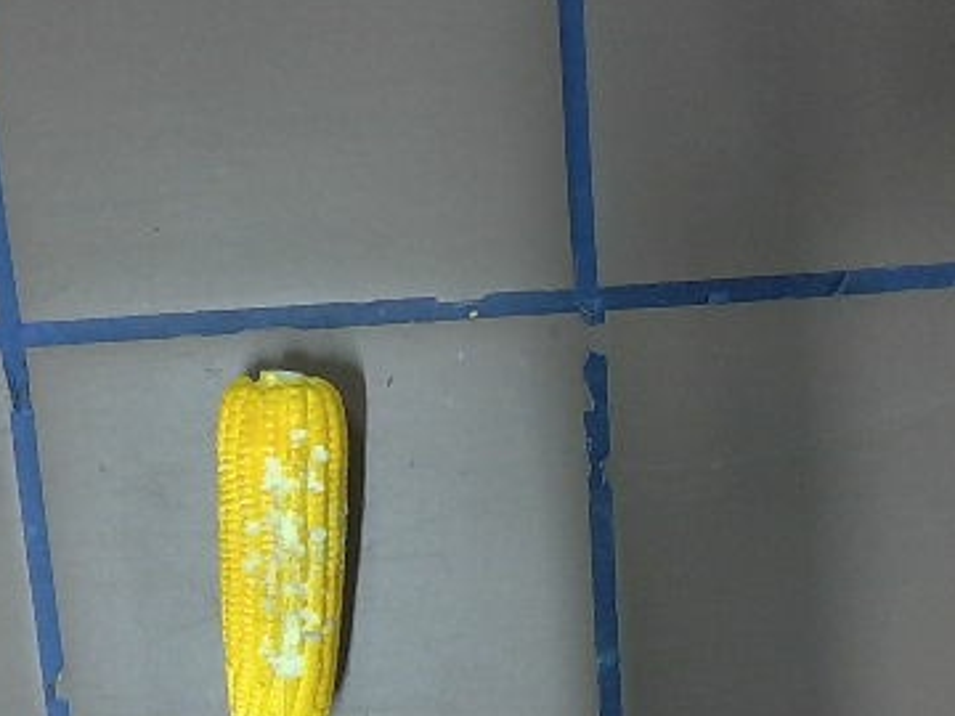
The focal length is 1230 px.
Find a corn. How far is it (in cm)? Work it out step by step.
Pixel: (279, 422)
Edges: (221, 590), (340, 590)
Apparent span = 340 - 221 = 119 px
True span ~ 4.7 cm
Depth = focal length * true span / apparent span = 1230 * 4.7 / 119 = 48.6 cm
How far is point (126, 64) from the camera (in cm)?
48.8
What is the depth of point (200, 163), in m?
0.49
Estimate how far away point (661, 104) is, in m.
0.49
